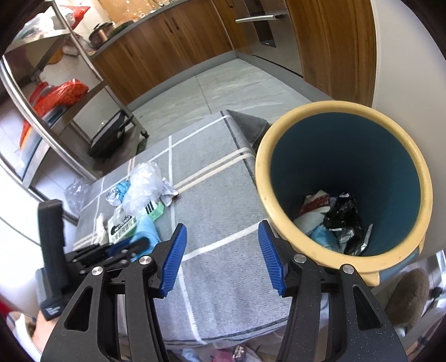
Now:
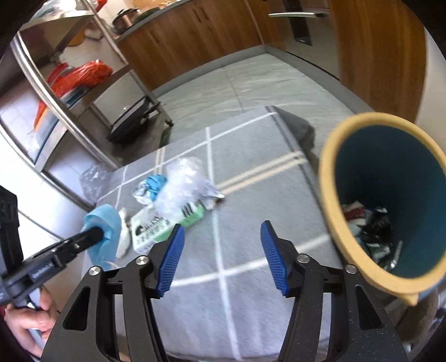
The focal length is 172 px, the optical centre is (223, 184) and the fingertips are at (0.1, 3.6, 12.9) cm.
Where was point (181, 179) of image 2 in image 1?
[141, 181]
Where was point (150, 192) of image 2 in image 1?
[119, 195]
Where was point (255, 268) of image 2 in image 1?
[204, 252]
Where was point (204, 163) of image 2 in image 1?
[165, 167]
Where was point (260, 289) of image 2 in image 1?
[209, 271]
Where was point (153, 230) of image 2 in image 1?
[124, 228]
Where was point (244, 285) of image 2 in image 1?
[196, 269]
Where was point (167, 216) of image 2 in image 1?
[134, 214]
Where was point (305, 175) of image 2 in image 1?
[248, 168]
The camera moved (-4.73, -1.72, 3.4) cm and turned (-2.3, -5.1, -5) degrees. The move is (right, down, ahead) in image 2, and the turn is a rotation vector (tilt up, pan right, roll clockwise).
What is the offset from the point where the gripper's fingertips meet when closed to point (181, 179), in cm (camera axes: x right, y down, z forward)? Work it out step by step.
In image 1: (141, 181)
Lens distortion: too large to triangulate
Depth by eye: about 21.0 cm
Right of the camera = (x - centre x) * depth / focal length = (181 - 223) * 21.0 / 172 = -5.1 cm
Down from the camera = (y - centre y) * depth / focal length = (179 - 184) * 21.0 / 172 = -0.6 cm
From the fingertips = (right, down, depth) - fingertips = (-5.1, -0.6, 21.0) - (0.1, 3.6, 12.9) = (-5.2, -4.2, 8.1) cm
Would closing now pinch that exact spot? no
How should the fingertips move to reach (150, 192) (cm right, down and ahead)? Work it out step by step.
In image 1: (119, 195)
Lens distortion: noticeable, but triangulation still works here
Without the rotation = (119, 195) rotated by (2.3, 5.1, 5) degrees = (139, 180)
Parallax in y = 180 - 192 = -12 px
Pixels from centre = 180 - 184 = -4 px
Depth = (focal length * move down - pixels from centre * move ahead) / parallax = (172 * (-1.72) - (-4) * 3.4) / (-12) = (-295.84 - (-13.6)) / (-12) = -282.24 / (-12) = 23.5 cm
Right of the camera: about -10.6 cm
Down from the camera: about 1.3 cm
From the fingertips = (right, down, depth) - fingertips = (-10.6, 1.3, 23.5) - (0.1, 3.6, 12.9) = (-10.7, -2.3, 10.6) cm
Would closing now pinch that exact spot? no
